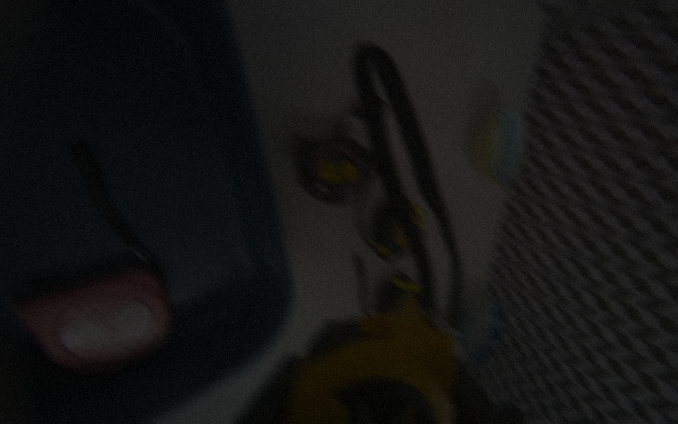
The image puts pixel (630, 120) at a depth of 0.45 metres.
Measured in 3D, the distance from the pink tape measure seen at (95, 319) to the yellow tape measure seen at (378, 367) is 0.20 metres.
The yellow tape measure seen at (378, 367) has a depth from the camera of 0.07 metres.
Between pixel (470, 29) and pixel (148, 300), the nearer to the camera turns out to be pixel (148, 300).
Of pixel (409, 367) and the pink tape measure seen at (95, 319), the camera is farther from the pink tape measure seen at (95, 319).
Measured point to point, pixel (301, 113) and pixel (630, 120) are 0.63 metres apart.
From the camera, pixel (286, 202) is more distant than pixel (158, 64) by 0.08 metres.
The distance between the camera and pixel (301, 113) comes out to 0.24 metres.
